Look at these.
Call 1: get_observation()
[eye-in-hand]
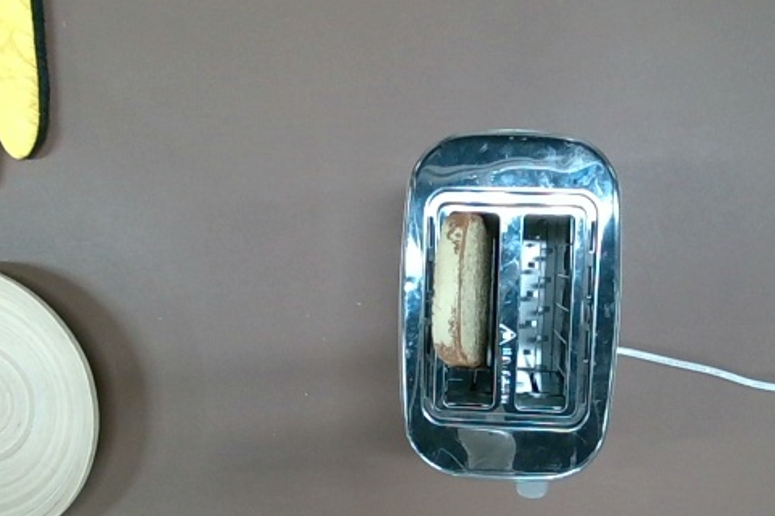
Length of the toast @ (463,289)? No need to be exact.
11 cm.
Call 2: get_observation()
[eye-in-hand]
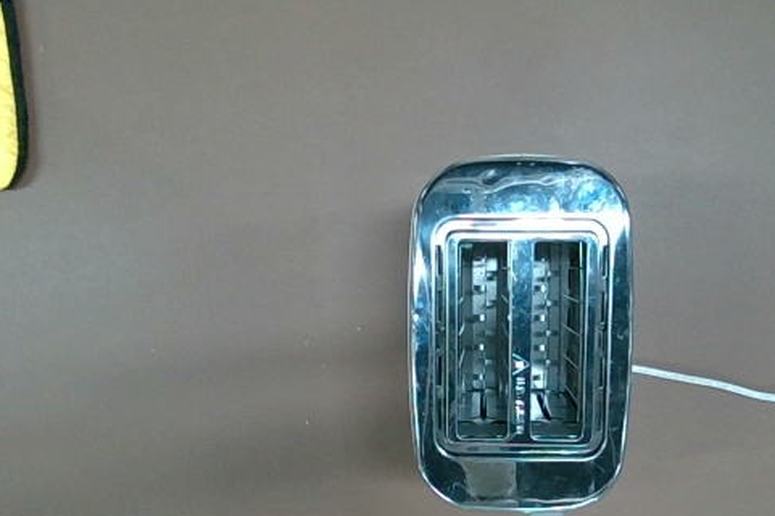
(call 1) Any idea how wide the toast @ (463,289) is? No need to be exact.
4 cm.
